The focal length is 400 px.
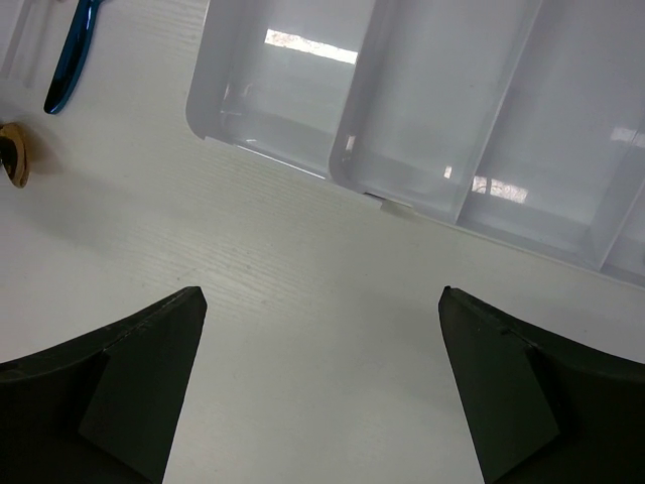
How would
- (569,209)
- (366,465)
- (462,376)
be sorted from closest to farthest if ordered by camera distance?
(462,376)
(569,209)
(366,465)

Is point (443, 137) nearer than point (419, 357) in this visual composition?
Yes

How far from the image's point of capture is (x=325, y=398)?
1.023 feet

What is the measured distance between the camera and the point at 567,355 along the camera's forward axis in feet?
0.264

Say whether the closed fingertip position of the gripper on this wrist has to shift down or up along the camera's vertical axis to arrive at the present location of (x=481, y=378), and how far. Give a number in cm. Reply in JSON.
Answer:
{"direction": "down", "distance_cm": 1.8}

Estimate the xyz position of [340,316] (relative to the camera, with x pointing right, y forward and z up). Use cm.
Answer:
(1.6, 29.3, -5.6)

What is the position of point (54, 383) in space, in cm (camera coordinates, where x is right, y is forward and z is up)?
(-4.6, 6.8, -2.5)

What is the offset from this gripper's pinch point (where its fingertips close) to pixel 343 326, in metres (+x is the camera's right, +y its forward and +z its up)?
(0.018, 0.145, -0.043)

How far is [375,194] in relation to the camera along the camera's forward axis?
0.856 ft

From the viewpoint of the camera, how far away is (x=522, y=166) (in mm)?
239

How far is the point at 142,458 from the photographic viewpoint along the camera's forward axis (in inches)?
3.95

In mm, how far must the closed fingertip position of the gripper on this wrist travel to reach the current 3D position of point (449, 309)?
47

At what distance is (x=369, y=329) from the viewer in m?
0.290

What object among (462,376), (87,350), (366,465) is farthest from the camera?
(366,465)

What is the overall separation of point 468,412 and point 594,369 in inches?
2.25

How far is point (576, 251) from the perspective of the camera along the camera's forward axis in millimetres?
242

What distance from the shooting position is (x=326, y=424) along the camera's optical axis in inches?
12.47

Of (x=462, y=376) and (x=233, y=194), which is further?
(x=233, y=194)

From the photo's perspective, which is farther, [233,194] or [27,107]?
[27,107]

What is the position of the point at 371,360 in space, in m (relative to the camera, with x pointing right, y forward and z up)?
(0.039, 0.295, -0.089)

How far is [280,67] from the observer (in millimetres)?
263

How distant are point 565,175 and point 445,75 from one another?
0.306ft

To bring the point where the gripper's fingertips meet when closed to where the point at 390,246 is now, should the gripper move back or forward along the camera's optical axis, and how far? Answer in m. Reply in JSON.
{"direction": "forward", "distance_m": 0.123}

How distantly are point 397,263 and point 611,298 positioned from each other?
133 millimetres

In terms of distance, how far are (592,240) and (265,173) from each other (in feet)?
0.701

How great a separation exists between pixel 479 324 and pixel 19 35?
0.389 metres

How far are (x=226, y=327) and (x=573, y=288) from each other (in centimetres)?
25.0
